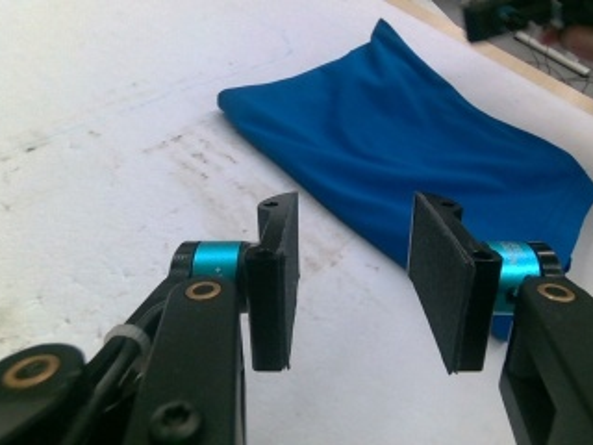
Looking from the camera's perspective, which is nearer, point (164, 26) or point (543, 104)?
point (164, 26)

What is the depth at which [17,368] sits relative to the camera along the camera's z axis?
0.057 m

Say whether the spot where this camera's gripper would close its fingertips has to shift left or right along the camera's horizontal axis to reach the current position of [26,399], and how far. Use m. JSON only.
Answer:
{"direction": "left", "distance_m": 0.050}

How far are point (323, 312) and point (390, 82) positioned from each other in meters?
0.225

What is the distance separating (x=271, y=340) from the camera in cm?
8.8

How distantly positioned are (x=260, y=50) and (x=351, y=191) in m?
0.175

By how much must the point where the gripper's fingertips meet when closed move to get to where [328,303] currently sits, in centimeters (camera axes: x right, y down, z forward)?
(-0.1, 3.7, 8.3)

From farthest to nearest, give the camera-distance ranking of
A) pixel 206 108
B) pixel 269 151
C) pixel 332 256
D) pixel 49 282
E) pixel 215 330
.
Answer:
pixel 206 108
pixel 269 151
pixel 332 256
pixel 49 282
pixel 215 330

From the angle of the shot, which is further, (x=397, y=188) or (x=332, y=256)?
(x=397, y=188)

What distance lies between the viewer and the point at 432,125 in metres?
0.313

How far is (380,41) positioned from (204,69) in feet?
0.541

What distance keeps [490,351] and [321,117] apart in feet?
0.603

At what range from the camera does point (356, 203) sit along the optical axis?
9.40 inches

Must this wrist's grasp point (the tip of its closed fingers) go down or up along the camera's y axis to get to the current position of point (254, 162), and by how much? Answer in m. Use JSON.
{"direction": "up", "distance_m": 0.039}

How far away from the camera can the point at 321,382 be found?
168 mm

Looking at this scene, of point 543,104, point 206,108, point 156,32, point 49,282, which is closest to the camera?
point 49,282

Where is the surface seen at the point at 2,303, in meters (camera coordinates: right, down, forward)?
(-0.117, 0.032, 0.167)

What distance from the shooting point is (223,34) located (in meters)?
0.351

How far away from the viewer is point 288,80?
305 mm

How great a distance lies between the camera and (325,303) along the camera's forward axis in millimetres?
193

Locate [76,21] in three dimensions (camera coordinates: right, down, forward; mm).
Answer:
(-168, -155, 318)

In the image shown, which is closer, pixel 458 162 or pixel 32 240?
pixel 32 240

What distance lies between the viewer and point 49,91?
0.257 m

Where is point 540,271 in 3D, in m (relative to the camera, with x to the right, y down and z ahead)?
(0.051, 0.010, 0.081)

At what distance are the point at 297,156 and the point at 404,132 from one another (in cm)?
9.5

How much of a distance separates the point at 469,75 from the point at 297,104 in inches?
8.68

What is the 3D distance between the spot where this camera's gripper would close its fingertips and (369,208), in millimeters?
130
